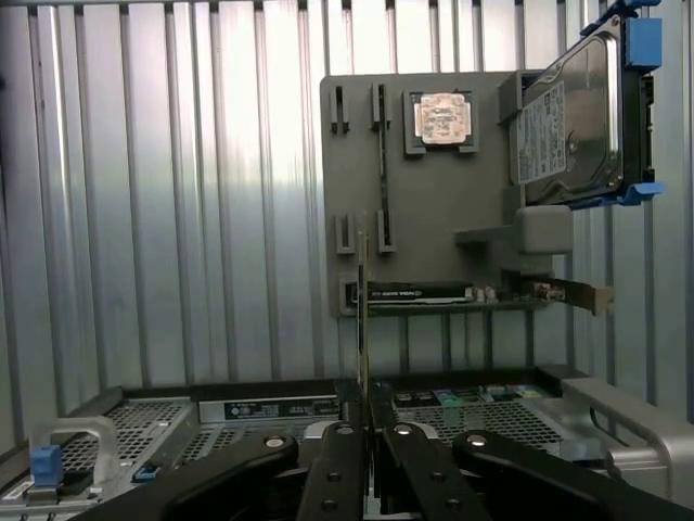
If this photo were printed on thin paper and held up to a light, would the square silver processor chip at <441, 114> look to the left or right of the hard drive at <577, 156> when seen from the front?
left
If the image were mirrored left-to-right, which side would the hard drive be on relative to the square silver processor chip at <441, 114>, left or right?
left
